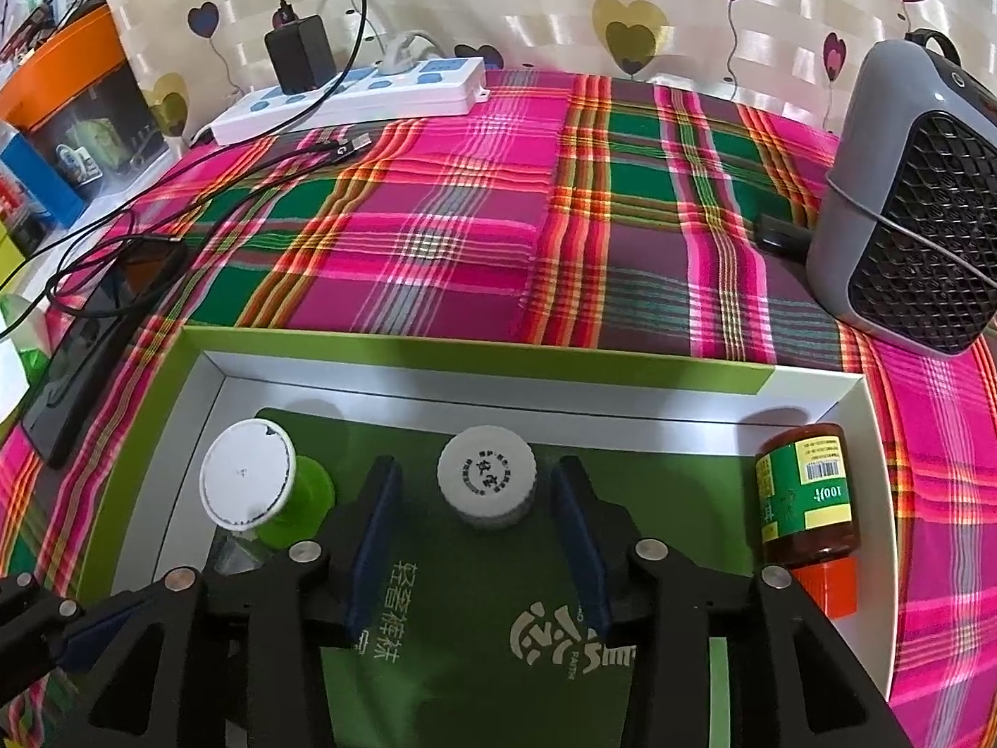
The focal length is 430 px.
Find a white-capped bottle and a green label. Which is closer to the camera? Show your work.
White-capped bottle: pixel (487, 476), depth ≈ 11.2 cm
Green label: pixel (804, 495), depth ≈ 8.6 cm
Depths: 8.6 < 11.2
Closer: green label
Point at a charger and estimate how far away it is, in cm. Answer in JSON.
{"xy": [300, 56], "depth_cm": 27.3}
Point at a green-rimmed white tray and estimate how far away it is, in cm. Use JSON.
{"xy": [476, 383], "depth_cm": 13.3}
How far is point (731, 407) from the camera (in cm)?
11.8
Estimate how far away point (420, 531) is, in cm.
12.3
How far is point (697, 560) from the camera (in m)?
0.107
